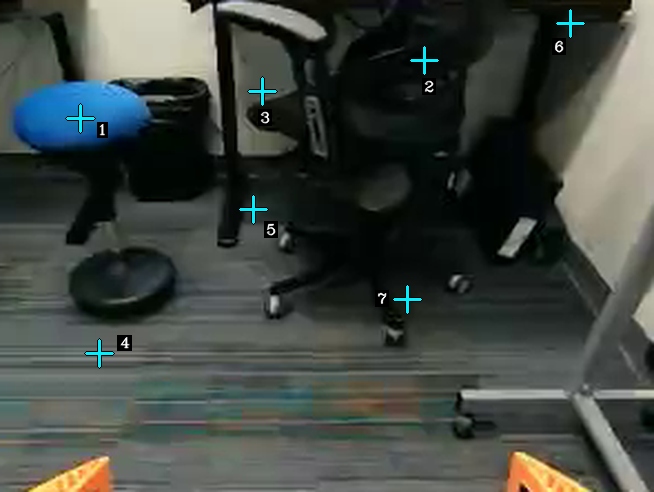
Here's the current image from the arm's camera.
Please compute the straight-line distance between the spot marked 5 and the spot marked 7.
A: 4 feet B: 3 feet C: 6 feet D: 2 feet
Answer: B
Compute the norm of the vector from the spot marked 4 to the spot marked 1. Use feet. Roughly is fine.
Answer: 2 feet
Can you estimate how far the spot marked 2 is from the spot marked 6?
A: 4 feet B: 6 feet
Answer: A
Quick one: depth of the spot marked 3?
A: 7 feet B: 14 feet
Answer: A
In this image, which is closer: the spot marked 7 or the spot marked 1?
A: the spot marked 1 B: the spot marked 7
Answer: A
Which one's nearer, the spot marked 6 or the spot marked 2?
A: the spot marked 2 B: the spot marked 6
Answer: A
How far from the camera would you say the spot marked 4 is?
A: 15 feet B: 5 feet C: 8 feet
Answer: B
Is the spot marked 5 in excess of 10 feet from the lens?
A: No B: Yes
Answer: A
